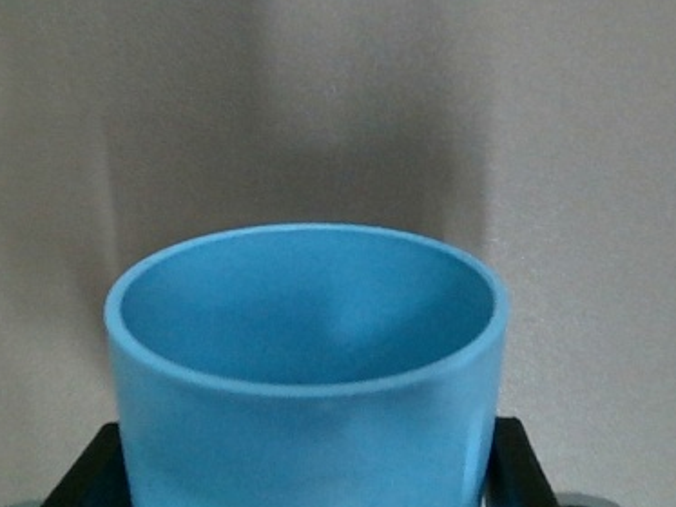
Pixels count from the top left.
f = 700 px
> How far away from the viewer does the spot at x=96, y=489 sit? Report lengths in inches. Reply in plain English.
The z-distance from the camera to the spot at x=96, y=489 is 5.3 inches.
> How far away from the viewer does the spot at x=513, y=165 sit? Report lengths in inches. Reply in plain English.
The z-distance from the camera to the spot at x=513, y=165 is 6.9 inches.
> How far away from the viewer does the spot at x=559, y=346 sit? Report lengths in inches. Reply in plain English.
The z-distance from the camera to the spot at x=559, y=346 is 7.5 inches.
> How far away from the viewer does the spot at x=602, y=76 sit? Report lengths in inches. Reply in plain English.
The z-distance from the camera to the spot at x=602, y=76 is 6.7 inches.
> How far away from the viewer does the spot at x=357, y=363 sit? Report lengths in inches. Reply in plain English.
The z-distance from the camera to the spot at x=357, y=363 is 7.0 inches.
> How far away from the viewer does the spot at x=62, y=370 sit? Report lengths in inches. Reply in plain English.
The z-distance from the camera to the spot at x=62, y=370 is 7.0 inches.
